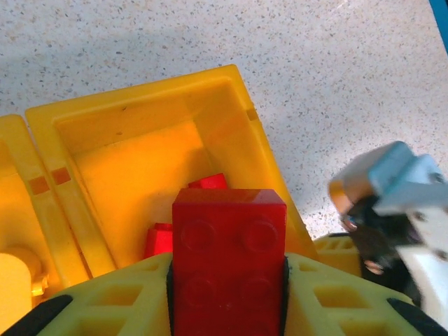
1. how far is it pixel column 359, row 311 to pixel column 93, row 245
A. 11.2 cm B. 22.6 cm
A
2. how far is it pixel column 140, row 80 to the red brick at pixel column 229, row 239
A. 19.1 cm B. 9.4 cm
A
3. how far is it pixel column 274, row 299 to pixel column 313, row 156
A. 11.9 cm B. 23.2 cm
B
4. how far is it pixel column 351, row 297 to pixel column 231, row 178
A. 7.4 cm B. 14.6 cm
B
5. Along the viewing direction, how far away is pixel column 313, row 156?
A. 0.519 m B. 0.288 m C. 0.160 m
B
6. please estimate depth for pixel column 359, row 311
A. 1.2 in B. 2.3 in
B
